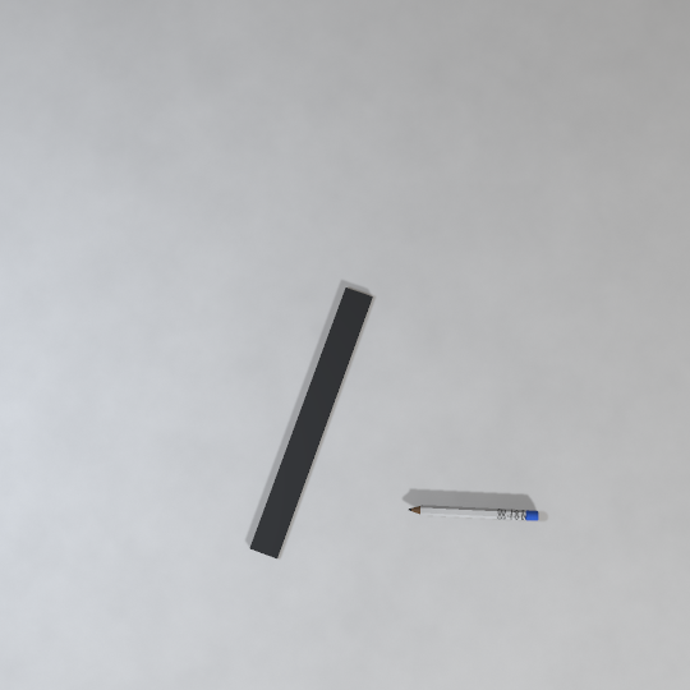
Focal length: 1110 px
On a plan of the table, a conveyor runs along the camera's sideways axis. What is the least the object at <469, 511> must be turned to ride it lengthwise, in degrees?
3 deg
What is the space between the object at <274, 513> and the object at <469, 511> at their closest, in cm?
8.4 cm
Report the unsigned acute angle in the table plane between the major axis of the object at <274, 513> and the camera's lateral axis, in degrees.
70 deg
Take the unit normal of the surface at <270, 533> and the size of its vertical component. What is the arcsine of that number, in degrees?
90 deg
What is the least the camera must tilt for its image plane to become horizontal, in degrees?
10 deg
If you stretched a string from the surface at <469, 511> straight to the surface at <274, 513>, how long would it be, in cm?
15.3 cm
